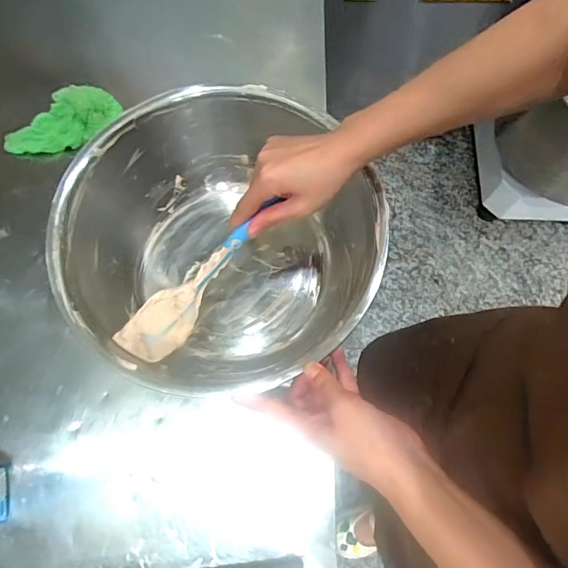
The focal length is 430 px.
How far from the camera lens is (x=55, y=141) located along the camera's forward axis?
0.61m

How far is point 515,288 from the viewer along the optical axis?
1.37 m

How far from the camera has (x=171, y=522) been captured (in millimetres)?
476

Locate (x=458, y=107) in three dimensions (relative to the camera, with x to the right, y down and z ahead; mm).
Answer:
(138, -139, 337)

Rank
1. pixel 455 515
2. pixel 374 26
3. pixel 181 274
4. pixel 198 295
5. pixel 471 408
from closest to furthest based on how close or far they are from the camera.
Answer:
pixel 455 515, pixel 471 408, pixel 198 295, pixel 181 274, pixel 374 26

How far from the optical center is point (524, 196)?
123.5 centimetres

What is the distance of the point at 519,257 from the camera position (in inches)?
55.41

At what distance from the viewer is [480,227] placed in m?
1.44

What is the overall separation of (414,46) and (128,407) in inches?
42.76

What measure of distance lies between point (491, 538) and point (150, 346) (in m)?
0.33

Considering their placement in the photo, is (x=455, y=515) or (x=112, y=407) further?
(x=112, y=407)

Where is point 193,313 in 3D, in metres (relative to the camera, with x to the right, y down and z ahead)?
(-0.093, 0.031, 0.434)

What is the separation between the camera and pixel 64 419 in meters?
0.52

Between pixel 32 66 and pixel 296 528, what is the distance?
129.3 cm

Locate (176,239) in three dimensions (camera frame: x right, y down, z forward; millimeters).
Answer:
(-145, -60, 573)

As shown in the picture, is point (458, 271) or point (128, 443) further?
point (458, 271)

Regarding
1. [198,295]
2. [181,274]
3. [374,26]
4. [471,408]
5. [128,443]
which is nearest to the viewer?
[471,408]

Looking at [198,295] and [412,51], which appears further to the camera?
[412,51]

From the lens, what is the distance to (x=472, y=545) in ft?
0.92

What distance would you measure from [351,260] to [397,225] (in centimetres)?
100.7

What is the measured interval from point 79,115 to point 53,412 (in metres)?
0.40

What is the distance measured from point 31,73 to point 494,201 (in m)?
1.38

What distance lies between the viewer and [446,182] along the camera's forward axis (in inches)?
58.05
